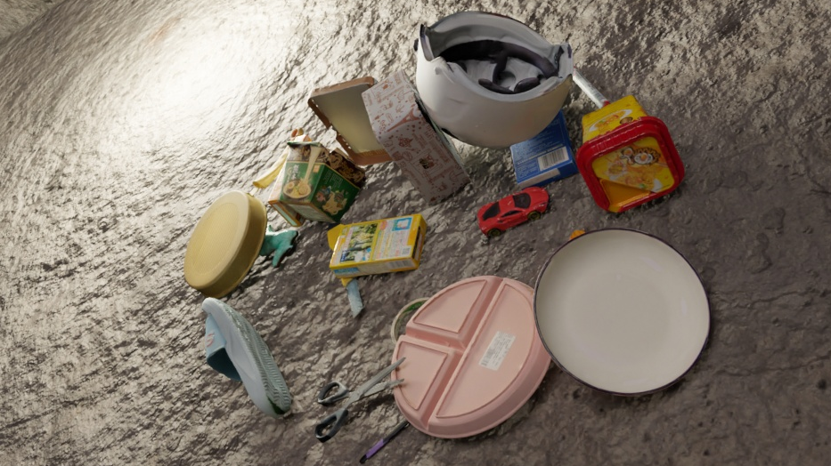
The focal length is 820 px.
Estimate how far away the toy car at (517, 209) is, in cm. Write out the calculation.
Edge pixels: (478, 225), (549, 195)
Actual size ~ 10.9 cm
Apparent size = sqrt((549 - 478)**2 + (225 - 195)**2) = 77 px
Depth = focal length * actual size / apparent size = 820 * 10.9 / 77 = 116.1 cm
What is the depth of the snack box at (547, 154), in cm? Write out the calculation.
Edge pixels: (558, 112), (575, 173)
Actual size ~ 9.3 cm
Apparent size = sqrt((575 - 558)**2 + (173 - 112)**2) = 63 px
Depth = focal length * actual size / apparent size = 820 * 9.3 / 63 = 121.0 cm
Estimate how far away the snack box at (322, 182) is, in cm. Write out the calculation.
Edge pixels: (282, 182), (363, 182)
Actual size ~ 13.7 cm
Apparent size = 363 - 282 = 81 px
Depth = focal length * actual size / apparent size = 820 * 13.7 / 81 = 138.7 cm
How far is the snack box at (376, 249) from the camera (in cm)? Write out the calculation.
Edge pixels: (327, 242), (427, 228)
Actual size ~ 15.2 cm
Apparent size = sqrt((427 - 327)**2 + (242 - 228)**2) = 101 px
Depth = focal length * actual size / apparent size = 820 * 15.2 / 101 = 123.4 cm
